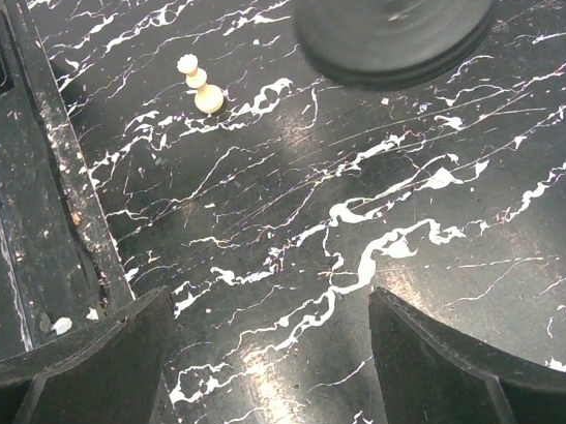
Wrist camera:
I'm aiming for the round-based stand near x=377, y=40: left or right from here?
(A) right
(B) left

A

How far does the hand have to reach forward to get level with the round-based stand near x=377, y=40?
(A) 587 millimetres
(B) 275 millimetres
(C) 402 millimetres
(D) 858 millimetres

B

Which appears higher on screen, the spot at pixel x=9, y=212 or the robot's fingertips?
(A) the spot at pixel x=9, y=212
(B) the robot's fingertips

A

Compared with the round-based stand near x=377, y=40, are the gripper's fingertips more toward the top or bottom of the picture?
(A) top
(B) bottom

B

